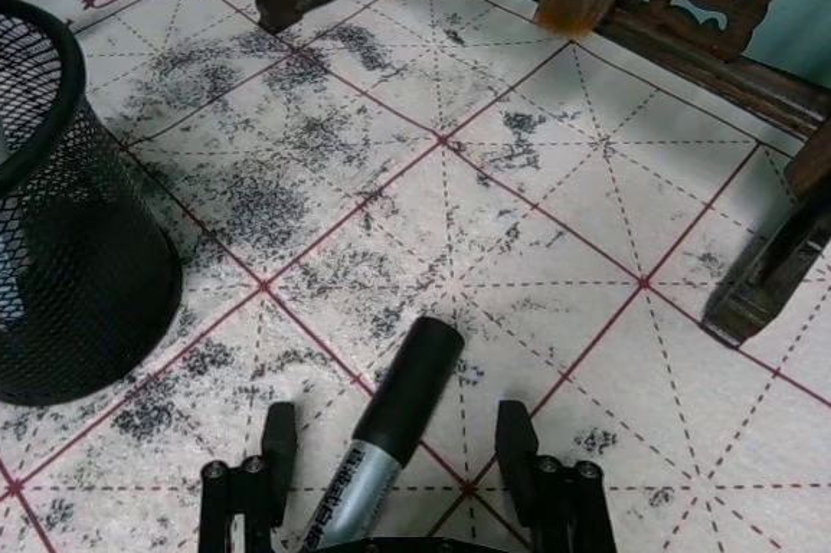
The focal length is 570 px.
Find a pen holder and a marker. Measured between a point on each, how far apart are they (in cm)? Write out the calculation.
Pen holder: at (48, 271), depth ≈ 15.3 cm
Marker: at (396, 415), depth ≈ 17.3 cm
Gap in the image plane ≈ 10.5 cm
Depth gap = 17.3 − 15.3 = 2.0 cm
Straight-line distance = √(gap in the image plane² + depth gap²) = √(10.5² + 2.0²) = 10.7 cm
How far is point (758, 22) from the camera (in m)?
0.18
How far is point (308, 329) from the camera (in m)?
0.21
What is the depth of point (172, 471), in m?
0.18
